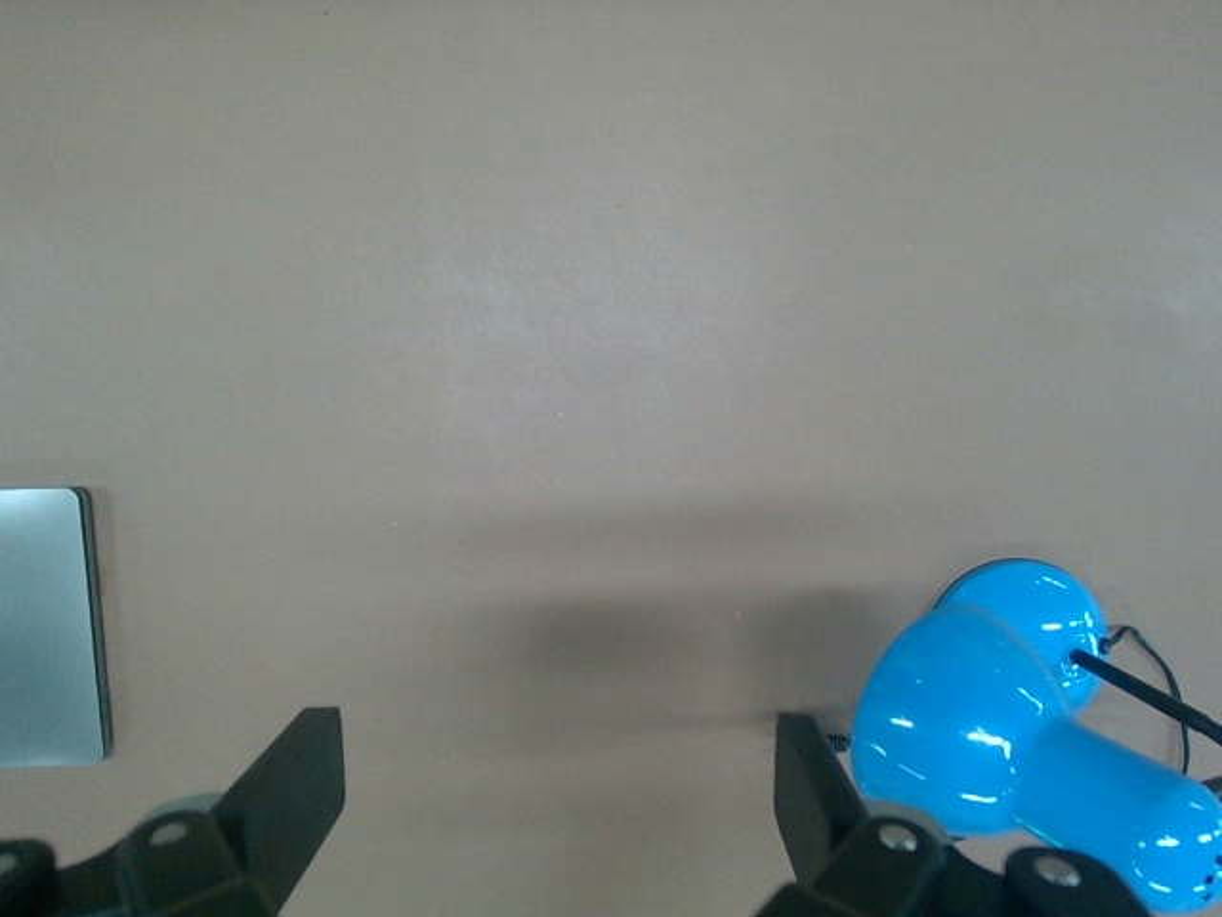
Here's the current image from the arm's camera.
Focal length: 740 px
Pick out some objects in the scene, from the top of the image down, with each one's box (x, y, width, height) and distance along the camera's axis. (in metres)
1. silver laptop: [0, 487, 111, 281]; 0.553 m
2. blue desk lamp: [852, 560, 370, 351]; 0.331 m

